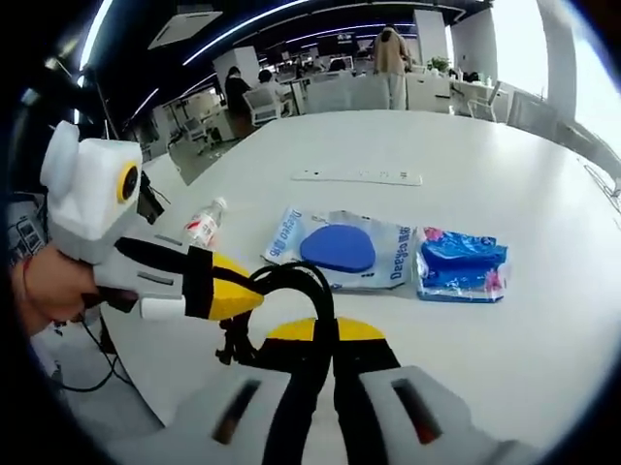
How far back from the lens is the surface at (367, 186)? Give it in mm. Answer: 399 mm
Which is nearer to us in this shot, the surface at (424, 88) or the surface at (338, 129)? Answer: The surface at (338, 129)
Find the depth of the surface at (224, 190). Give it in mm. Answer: 527 mm
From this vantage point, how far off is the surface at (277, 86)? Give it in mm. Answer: 2425 mm
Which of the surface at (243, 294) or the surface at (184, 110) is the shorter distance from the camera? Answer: The surface at (243, 294)
